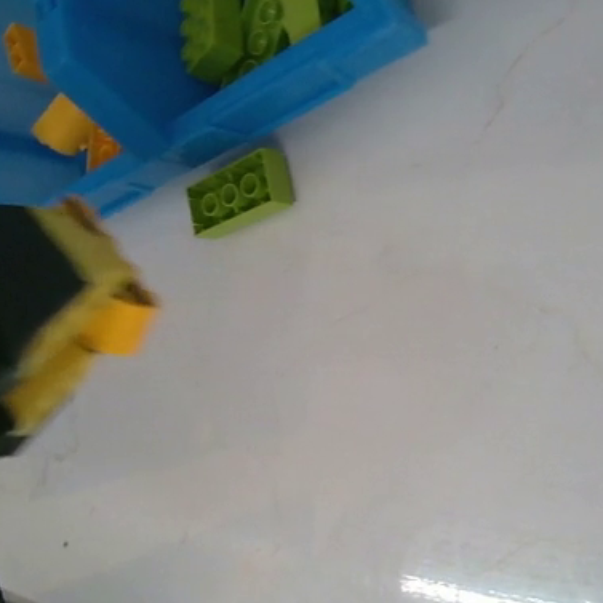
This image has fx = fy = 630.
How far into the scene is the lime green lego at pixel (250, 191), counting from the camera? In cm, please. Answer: 36.3 cm
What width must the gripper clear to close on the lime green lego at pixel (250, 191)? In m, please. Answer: 0.036 m
